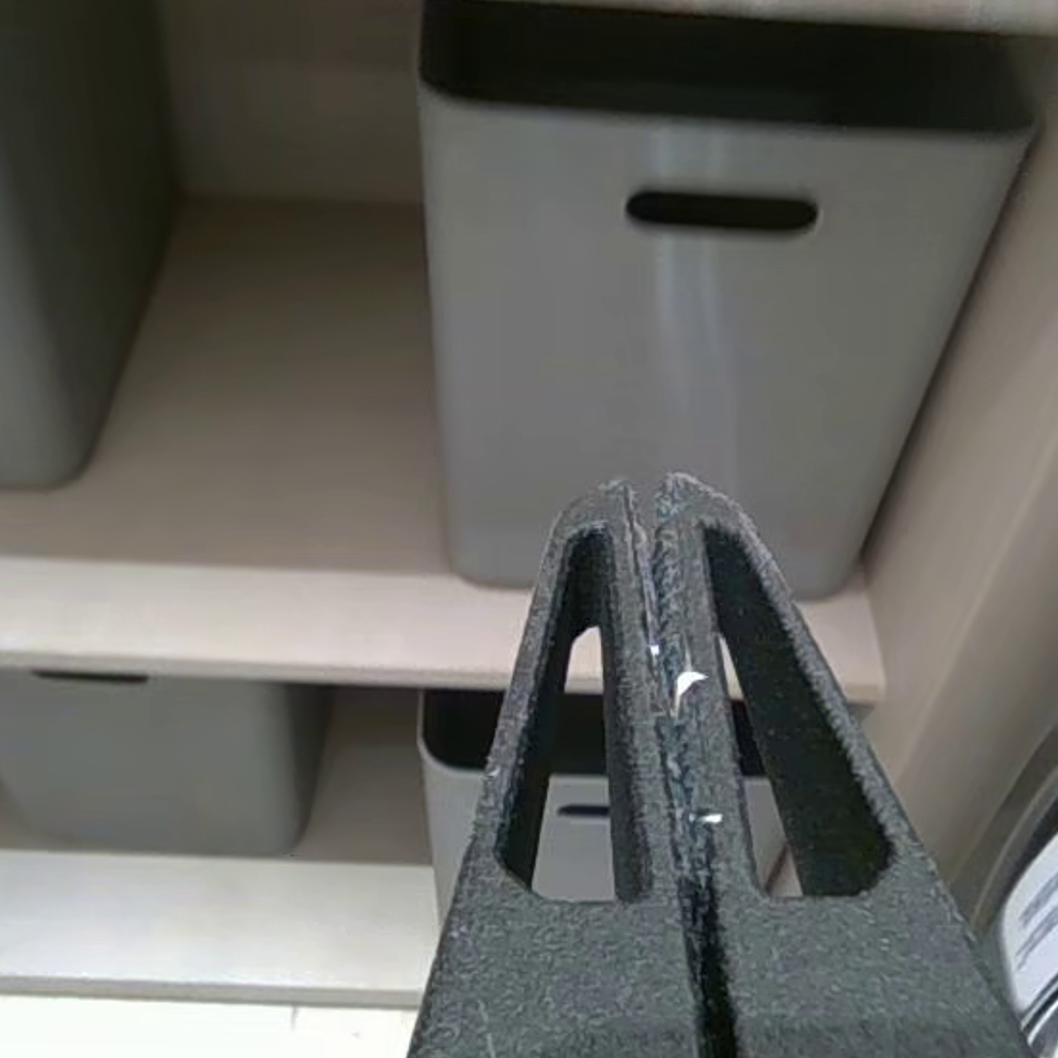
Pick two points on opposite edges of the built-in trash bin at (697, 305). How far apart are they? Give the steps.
Actual size ~ 23.1 cm
Opposite edges: (432, 288), (952, 322)
Size in pixels = sqrt((952 - 432)**2 + (322 - 288)**2) = 521 px
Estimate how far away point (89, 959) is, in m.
0.976
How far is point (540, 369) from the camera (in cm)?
58.0
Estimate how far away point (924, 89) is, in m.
0.528
